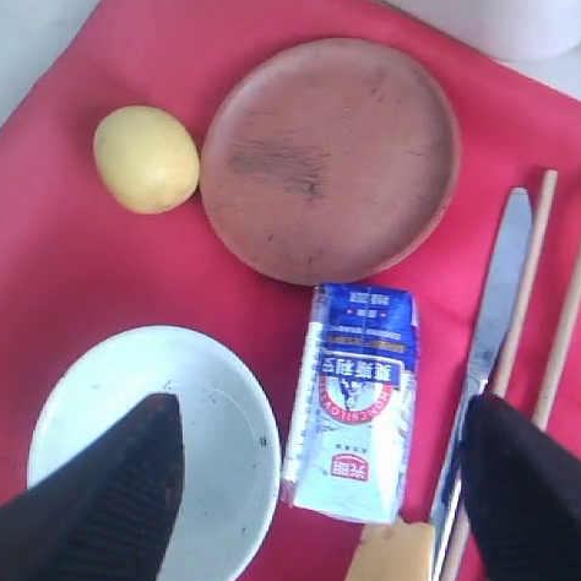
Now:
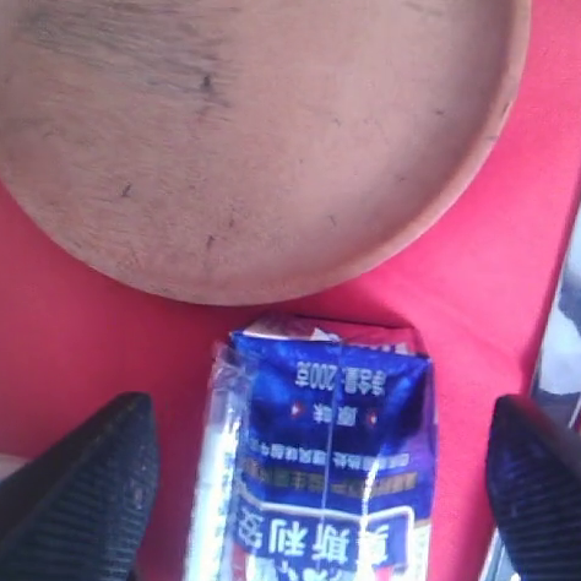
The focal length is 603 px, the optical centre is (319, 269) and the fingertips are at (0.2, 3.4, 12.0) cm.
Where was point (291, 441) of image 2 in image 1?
[346, 324]
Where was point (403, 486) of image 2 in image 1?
[398, 350]
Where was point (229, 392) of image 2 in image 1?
[320, 304]
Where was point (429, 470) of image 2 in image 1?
[411, 346]
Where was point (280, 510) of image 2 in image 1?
[341, 355]
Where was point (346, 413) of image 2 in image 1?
[371, 312]
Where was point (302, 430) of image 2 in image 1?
[352, 319]
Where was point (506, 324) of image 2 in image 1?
[460, 302]
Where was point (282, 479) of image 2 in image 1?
[342, 341]
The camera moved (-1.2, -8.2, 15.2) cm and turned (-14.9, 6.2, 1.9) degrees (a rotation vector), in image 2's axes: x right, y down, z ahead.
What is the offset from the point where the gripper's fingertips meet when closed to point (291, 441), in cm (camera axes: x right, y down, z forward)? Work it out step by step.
Same point in image 1: (346, 324)
Lens distortion: small
Corrected for the turn = (346, 324) rotated by (14.9, -6.2, -1.9) degrees = (279, 166)
Disparity in y = 166 − 441 = -275 px
Pixels from centre = 166 − 269 = -103 px
Depth = (focal length × move down − pixels from centre × move ahead) / disparity = (603 × (-8.2) − (-103) × 15.2) / (-275) = (-4944.6 − (-1565.6)) / (-275) = -3379 / (-275) = 12.3 cm
Right of the camera = (x − centre x) × depth / focal length = (291 − 319) × 12.3 / 603 = -0.6 cm
Down from the camera = (y − centre y) × depth / focal length = (441 − 269) × 12.3 / 603 = 3.5 cm
Offset = (right, down, depth) − fingertips = (-0.6, 3.5, 12.3) − (0.2, 3.4, 12.0) = (-0.8, 0.1, 0.3) cm
Between the fingers? yes
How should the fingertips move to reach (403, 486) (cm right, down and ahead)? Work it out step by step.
Same point in image 1: (398, 350)
Lens distortion: small
Corrected for the turn = (398, 350) rotated by (14.9, -6.2, -1.9) degrees = (332, 191)
Disparity in y = 191 − 486 = -295 px
Pixels from centre = 191 − 269 = -78 px
Depth = (focal length × move down − pixels from centre × move ahead) / disparity = (603 × (-8.2) − (-78) × 15.2) / (-295) = (-4944.6 − (-1185.6)) / (-295) = -3759 / (-295) = 12.7 cm
Right of the camera = (x − centre x) × depth / focal length = (403 − 319) × 12.7 / 603 = 1.8 cm
Down from the camera = (y − centre y) × depth / focal length = (486 − 269) × 12.7 / 603 = 4.6 cm
Offset = (right, down, depth) − fingertips = (1.8, 4.6, 12.7) − (0.2, 3.4, 12.0) = (1.6, 1.2, 0.7) cm
Between the fingers? maybe
